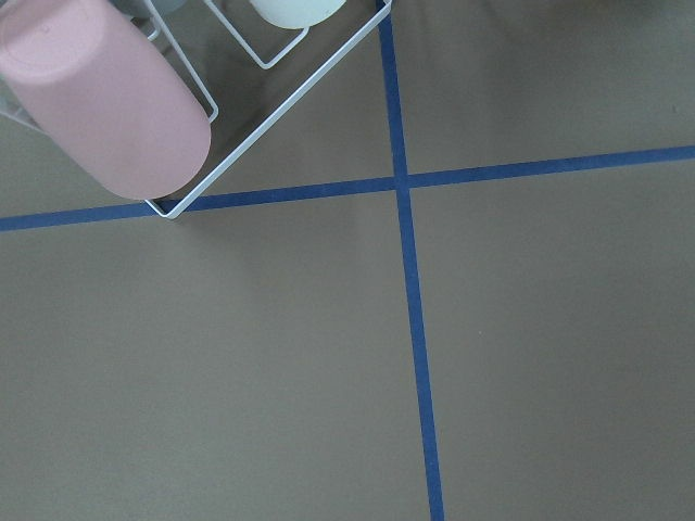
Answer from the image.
Could you tell me how far apart the spot at <540, 343> and the spot at <673, 308> really are?
[a] 6.2cm [b] 10.1cm
[b]
The spot at <478, 288> — depth?
[a] 36.6cm [b] 22.7cm
[a]
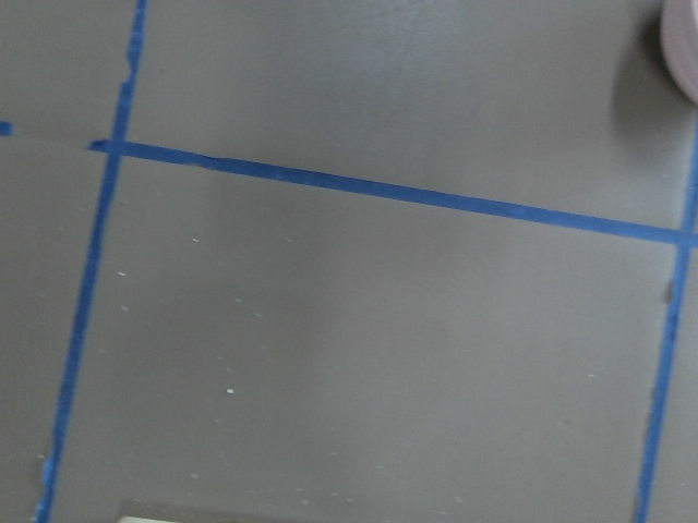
Could you tell me how far apart the spot at <423, 483> and the spot at <241, 110> really are?
[a] 47.2cm [b] 28.7cm
[b]
The spot at <423, 483> — depth?
[a] 34.7cm [b] 127.6cm [c] 244.5cm [d] 66.6cm
[a]
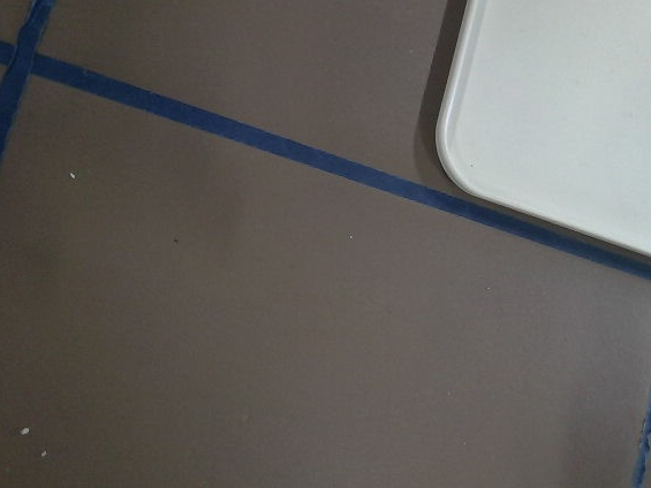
Could you tell me how far apart the spot at <622, 23> and the spot at <437, 405> really are?
[a] 56.8cm [b] 26.4cm
[b]
The spot at <437, 405> — depth?
[a] 14.9cm [b] 29.8cm [c] 7.5cm [d] 3.7cm
[b]
